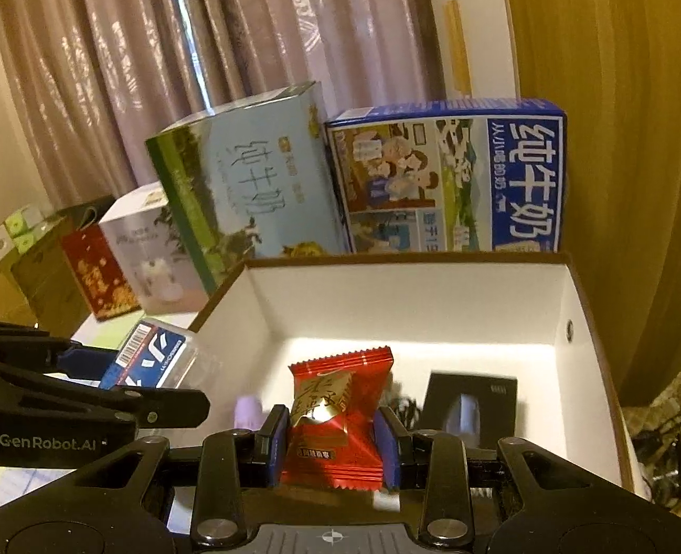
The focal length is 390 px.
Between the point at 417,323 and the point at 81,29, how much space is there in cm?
167.6

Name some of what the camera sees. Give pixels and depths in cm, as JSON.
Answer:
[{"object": "red candy packet", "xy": [336, 420], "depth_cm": 12.4}]

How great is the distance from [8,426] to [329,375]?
0.12m

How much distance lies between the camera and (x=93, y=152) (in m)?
1.40

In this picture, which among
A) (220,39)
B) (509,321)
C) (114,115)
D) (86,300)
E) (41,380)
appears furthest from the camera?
(114,115)

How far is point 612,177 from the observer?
0.48 meters

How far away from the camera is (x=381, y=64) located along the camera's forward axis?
1190 mm

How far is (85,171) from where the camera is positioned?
4.918ft

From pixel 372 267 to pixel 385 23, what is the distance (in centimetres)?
110.0

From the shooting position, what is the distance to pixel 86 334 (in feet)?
1.91

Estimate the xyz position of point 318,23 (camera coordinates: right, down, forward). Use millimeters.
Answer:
(-65, -823, 1078)

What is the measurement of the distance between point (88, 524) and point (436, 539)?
0.190 ft

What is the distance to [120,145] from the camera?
1.36m

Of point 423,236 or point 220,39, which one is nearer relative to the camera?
point 423,236

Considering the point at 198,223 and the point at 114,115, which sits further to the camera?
the point at 114,115

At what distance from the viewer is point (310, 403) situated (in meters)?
0.13

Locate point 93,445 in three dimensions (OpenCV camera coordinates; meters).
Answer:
(-0.081, 0.052, 0.100)

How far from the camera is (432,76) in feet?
3.82
